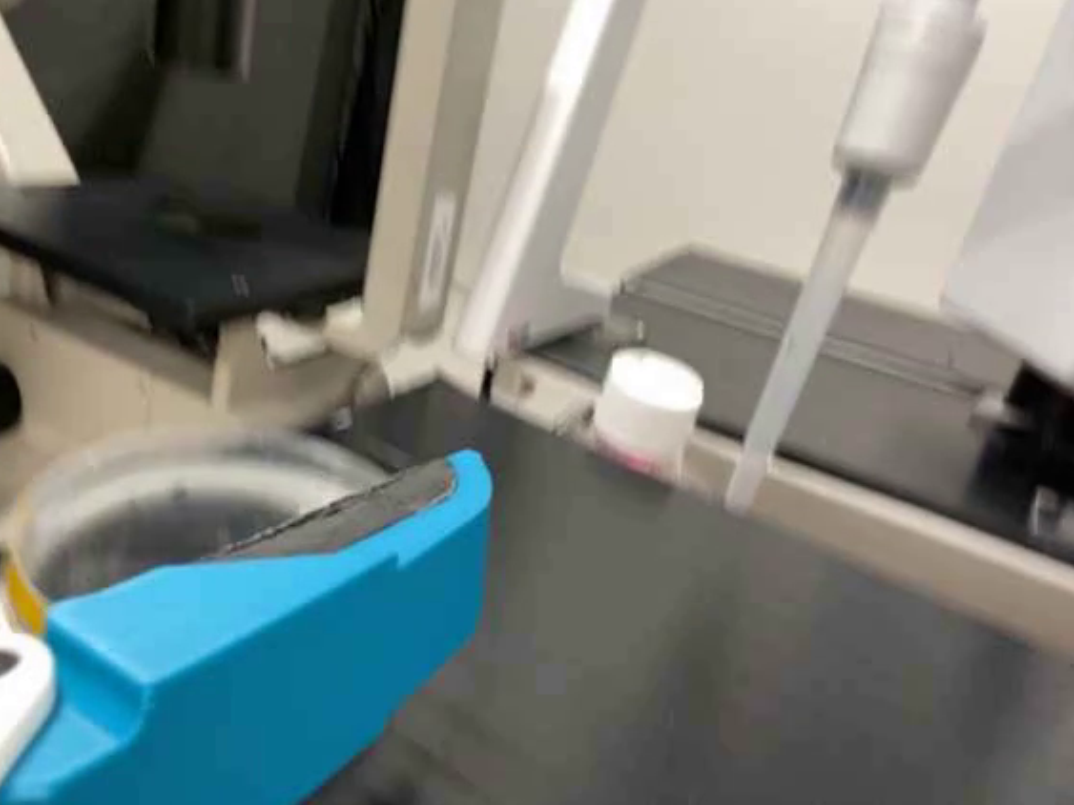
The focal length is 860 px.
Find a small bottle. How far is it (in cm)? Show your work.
Location: (647, 409)
Edges: (598, 396), (693, 425)
Apparent span = √((693 − 598)² + (425 − 396)²) = 99 px
Physical span ≈ 4.0 cm
Distance = focal length × physical span / apparent span = 860 × 4.0 / 99 = 34.7 cm
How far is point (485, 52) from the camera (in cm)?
39.1
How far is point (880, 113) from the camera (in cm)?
32.1
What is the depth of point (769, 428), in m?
0.357
